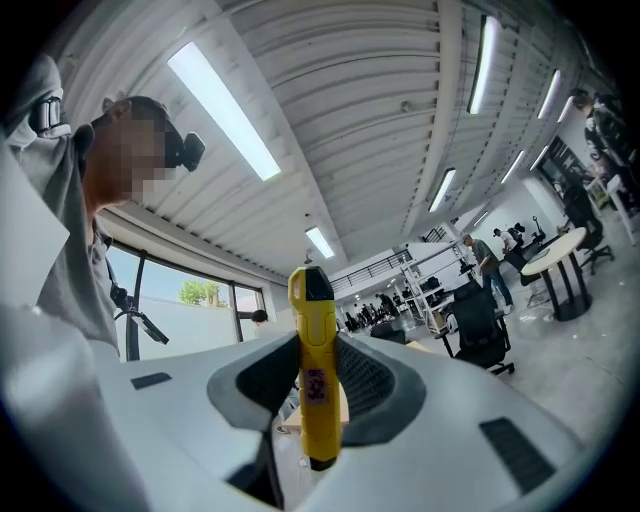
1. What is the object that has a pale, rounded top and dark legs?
It is a table.
2. Does pixel (186,311) sit beyond the 3 m mark from the camera? Reply YES or NO.
NO.
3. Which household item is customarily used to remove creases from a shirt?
A clothes iron
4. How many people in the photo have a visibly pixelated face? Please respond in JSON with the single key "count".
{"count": 1}
5. Camera-to-pixel (346,279) range? (Unit: m) Roughly is fine. Digits only.
5.2
6. Between pixel (221,214) and the utility knife at (312,380), which is at greater depth?
pixel (221,214)
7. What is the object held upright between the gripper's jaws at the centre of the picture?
A yellow utility knife
